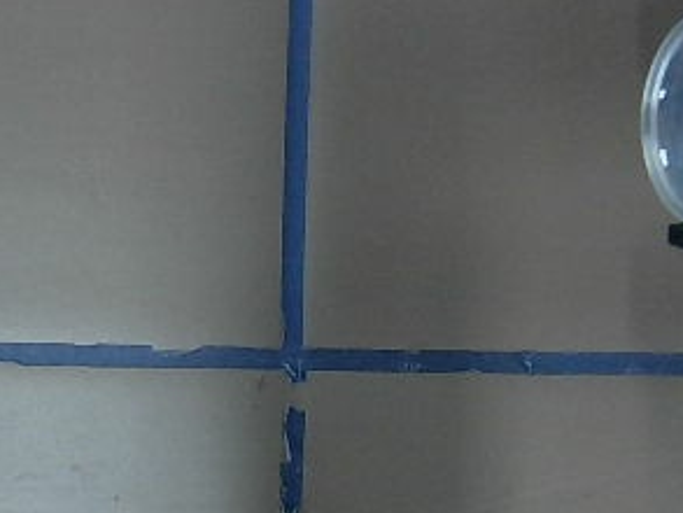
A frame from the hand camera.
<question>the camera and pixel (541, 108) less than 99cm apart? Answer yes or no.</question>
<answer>Yes.</answer>
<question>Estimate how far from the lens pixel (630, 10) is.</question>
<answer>49.4cm.</answer>
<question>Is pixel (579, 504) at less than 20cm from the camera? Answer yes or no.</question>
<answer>No.</answer>
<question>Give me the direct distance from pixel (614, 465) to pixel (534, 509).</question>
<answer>4.1cm.</answer>
